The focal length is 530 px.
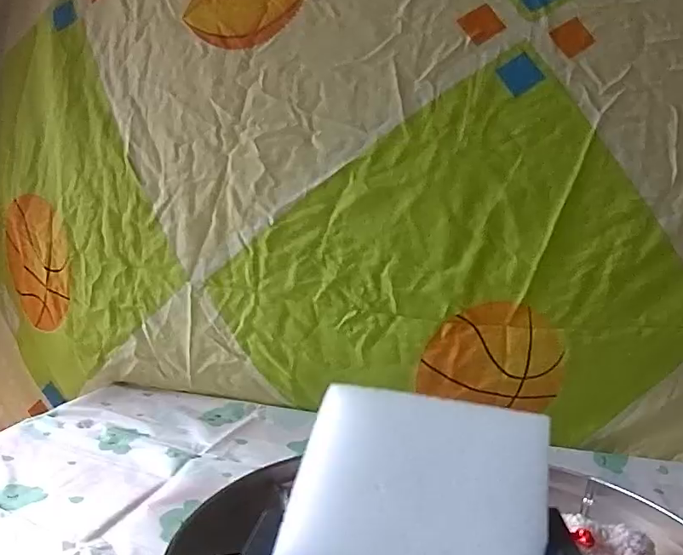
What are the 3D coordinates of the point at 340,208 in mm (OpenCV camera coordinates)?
(-2, -66, 502)

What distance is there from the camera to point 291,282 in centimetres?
51.8

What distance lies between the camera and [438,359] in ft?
1.629

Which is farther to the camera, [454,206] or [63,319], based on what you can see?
[63,319]

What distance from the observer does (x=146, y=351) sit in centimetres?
56.6

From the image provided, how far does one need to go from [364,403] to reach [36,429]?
0.457 meters

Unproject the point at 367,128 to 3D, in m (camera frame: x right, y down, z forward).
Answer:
(0.022, -0.146, 0.492)

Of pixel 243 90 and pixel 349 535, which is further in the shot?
pixel 243 90

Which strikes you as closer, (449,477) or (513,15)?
(449,477)

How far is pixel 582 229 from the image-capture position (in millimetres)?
456

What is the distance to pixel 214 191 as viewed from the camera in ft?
1.732

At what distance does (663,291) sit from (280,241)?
15.07 inches

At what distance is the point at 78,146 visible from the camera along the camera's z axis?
21.97 inches

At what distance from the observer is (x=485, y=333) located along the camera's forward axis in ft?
1.586

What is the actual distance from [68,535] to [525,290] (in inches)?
16.94

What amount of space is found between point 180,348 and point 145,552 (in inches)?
12.00

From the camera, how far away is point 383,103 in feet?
1.601
